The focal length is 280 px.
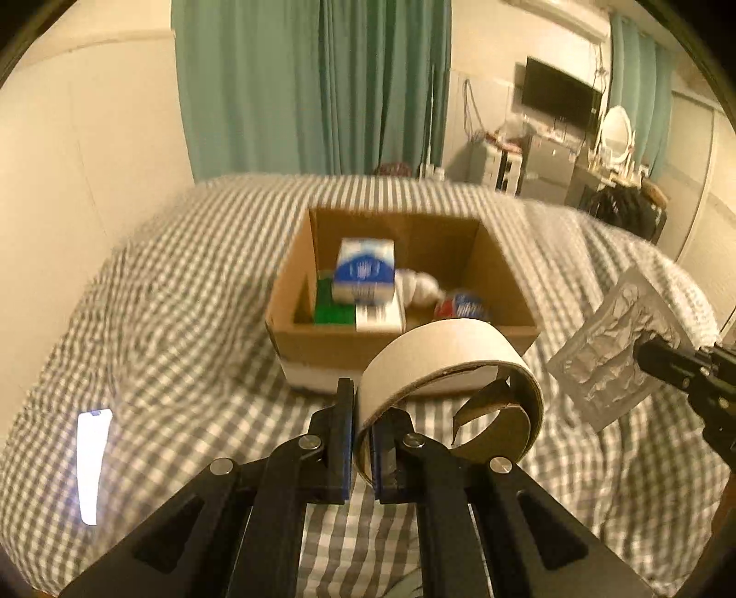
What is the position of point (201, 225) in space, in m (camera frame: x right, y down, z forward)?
(-0.259, -0.150, 0.406)

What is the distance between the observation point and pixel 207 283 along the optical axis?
1.188 feet

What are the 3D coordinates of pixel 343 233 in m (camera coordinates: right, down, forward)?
(-0.015, -0.095, 0.321)

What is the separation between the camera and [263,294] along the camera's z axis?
354mm

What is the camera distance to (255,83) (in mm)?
778

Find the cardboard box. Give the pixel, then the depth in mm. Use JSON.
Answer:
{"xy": [337, 349], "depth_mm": 195}

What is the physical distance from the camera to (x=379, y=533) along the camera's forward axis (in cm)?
16.2

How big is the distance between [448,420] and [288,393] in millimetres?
153

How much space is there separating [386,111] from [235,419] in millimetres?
2219

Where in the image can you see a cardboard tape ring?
(448, 368)

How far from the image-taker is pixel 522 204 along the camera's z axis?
52.7 cm

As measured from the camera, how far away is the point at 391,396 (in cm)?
8.4

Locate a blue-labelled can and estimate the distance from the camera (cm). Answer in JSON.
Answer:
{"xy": [462, 306], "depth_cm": 26.6}

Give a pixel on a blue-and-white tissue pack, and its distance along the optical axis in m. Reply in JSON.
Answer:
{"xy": [364, 272], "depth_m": 0.232}

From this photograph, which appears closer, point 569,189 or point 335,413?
point 335,413

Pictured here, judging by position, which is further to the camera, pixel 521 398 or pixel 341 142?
pixel 341 142

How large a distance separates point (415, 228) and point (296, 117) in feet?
4.46

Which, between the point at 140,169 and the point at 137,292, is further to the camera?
the point at 140,169

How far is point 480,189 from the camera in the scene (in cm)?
53.8

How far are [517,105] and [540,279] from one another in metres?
1.97

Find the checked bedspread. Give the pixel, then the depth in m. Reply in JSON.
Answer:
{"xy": [161, 368], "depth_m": 0.231}

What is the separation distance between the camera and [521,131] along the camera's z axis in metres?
1.39
